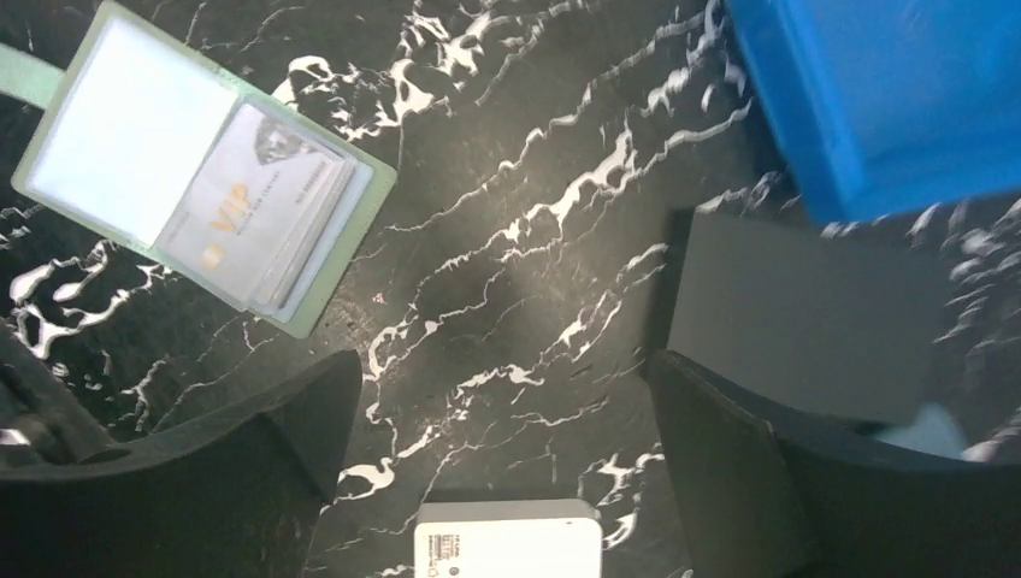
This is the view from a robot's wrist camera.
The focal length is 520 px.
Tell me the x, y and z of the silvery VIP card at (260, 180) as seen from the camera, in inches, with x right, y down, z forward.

(-4.9, -2.3, 10.2)

